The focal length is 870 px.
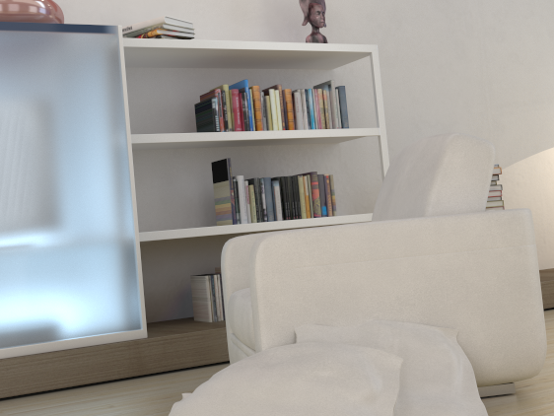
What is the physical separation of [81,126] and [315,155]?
177 centimetres

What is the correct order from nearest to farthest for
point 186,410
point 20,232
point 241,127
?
point 186,410 → point 20,232 → point 241,127

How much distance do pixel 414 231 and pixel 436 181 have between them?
10.0 inches

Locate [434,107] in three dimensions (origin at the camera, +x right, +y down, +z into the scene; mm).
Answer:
(1003, -641, 5617)

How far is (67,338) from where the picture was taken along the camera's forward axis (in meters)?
3.66

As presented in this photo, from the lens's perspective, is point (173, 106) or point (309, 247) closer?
point (309, 247)

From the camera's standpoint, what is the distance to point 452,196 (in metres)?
2.81

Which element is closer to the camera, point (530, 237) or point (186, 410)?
point (186, 410)

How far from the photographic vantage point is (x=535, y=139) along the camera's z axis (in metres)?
6.04

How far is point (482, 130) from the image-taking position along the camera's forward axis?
5.81 metres

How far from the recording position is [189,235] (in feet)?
13.8

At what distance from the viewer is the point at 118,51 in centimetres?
386

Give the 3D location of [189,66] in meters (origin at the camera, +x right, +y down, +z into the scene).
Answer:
(-0.48, -0.77, 4.73)

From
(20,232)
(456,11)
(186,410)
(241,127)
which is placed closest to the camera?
(186,410)

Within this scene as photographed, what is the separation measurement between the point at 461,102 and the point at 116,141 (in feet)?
8.97

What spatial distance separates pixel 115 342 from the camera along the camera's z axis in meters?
3.76

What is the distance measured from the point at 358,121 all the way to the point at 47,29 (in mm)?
2202

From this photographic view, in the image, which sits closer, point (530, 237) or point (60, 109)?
point (530, 237)

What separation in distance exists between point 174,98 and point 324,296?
241cm

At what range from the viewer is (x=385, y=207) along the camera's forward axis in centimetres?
320

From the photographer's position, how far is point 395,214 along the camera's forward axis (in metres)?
3.06

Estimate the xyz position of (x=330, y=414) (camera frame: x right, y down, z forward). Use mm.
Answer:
(136, 526, 2257)

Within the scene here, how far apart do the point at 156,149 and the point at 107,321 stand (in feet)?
3.92
